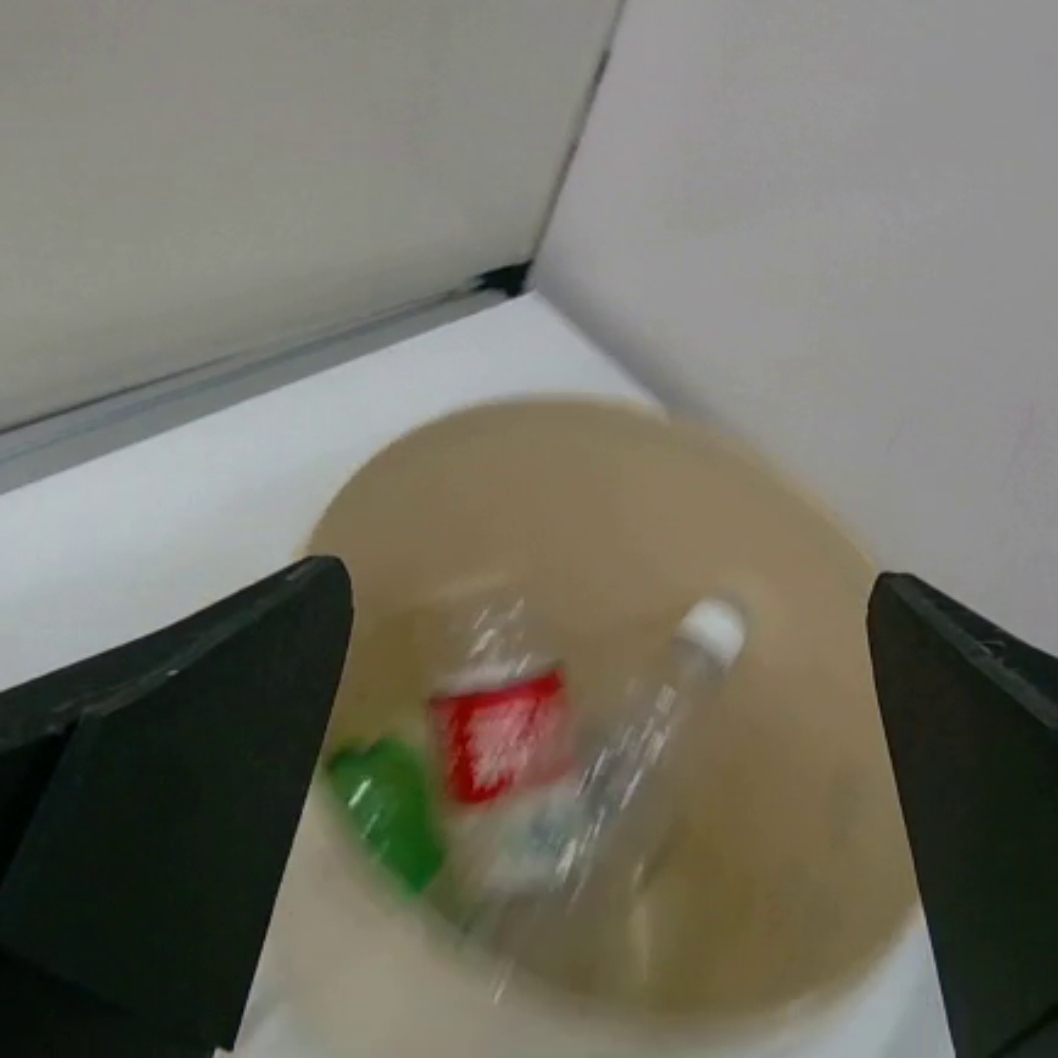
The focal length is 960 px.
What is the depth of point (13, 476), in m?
0.54
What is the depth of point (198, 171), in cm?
52.8
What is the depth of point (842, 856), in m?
0.37
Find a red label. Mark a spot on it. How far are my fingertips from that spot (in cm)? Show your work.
Where the fingertips would meet: pixel (604, 589), depth ~ 14.9 cm
Red label: pixel (505, 739), depth ~ 40.4 cm
Ahead = object depth - fingertip depth = 40.4 - 14.9 = 25.5 cm
Right of the fingertips ~ -5.2 cm
Down from the fingertips ~ 9.2 cm
Straight-line distance = sqrt(ahead**2 + right**2 + down**2) = sqrt(25.5**2 + (-5.2)**2 + 9.2**2) = 27.6 cm
